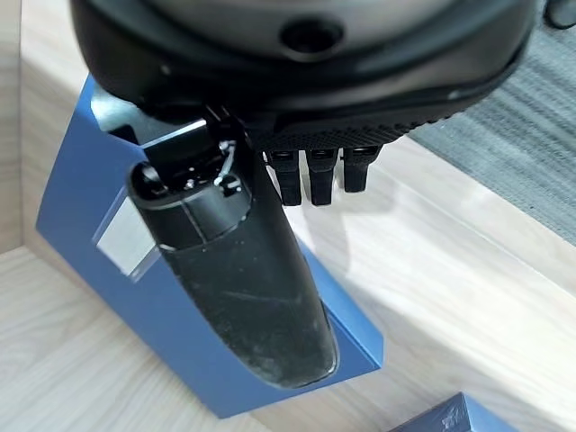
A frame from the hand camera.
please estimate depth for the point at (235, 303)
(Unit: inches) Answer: 2.7 inches
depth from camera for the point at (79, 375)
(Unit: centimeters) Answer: 32.2 centimeters
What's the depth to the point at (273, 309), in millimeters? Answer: 71 millimeters
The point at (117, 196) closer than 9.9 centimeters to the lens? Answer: no
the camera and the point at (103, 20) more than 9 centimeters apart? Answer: no
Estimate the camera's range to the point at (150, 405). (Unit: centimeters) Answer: 33.4 centimeters
